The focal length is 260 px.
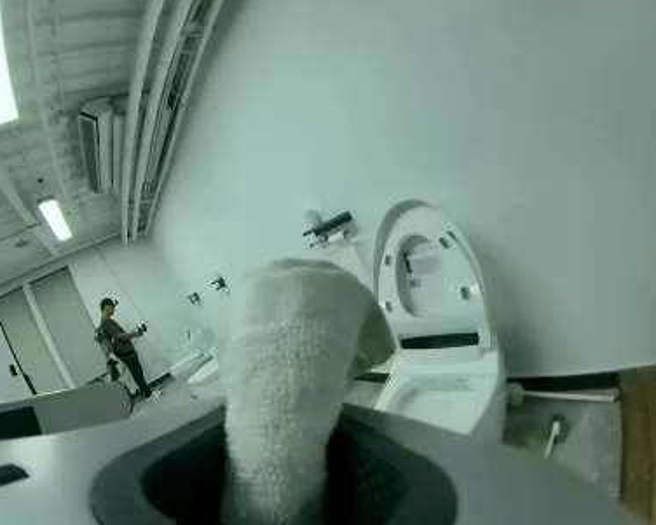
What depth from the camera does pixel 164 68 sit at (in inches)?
52.13

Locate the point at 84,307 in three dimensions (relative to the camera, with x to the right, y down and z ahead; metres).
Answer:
(-3.901, 0.732, 3.099)

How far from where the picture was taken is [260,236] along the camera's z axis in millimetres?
1900

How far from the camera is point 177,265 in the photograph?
3472mm

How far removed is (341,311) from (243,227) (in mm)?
2045

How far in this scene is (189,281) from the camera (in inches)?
131.58

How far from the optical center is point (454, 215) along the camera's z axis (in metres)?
1.034

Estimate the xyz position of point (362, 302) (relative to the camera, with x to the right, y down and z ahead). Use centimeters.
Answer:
(1.3, 1.4, 9.6)

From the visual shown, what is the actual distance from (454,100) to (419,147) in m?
0.220

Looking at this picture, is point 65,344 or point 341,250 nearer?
point 341,250

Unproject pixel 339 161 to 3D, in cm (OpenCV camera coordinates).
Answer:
(6.5, -49.3, 126.3)

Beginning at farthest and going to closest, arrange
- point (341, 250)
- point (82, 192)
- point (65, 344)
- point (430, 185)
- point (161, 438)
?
point (65, 344), point (82, 192), point (341, 250), point (430, 185), point (161, 438)

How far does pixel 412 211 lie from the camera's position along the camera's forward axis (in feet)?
3.280

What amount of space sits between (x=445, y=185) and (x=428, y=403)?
83.1cm

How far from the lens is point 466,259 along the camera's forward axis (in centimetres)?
86.4

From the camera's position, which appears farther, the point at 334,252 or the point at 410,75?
the point at 334,252

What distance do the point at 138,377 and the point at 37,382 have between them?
1857 mm

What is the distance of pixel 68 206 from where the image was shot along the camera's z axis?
7.310 ft

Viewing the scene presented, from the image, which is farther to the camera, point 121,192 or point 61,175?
point 121,192

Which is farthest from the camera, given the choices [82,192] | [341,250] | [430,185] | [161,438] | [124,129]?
[82,192]

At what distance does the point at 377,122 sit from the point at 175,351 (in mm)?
3833

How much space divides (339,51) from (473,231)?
0.950 meters

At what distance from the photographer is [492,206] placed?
93.0cm
